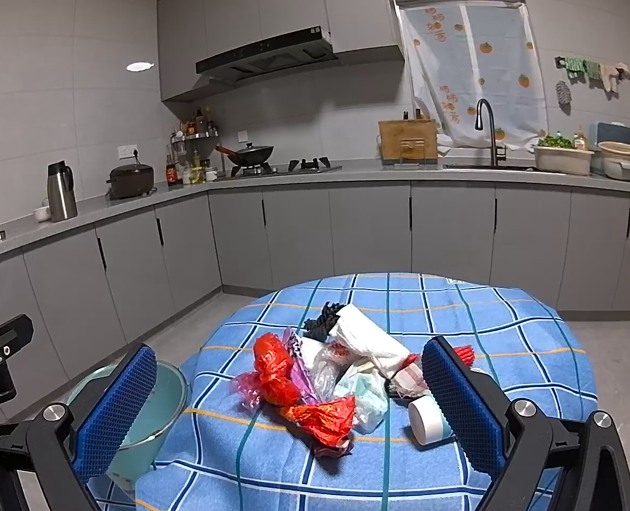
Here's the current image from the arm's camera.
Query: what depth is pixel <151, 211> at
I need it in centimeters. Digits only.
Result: 157.0
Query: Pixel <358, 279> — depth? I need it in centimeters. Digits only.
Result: 75.0
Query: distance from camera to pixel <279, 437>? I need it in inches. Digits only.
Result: 12.7
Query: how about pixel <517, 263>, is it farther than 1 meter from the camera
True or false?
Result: True.
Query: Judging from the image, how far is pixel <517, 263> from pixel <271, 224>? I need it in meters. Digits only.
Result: 1.381
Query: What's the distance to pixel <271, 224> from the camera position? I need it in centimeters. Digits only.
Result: 188.9
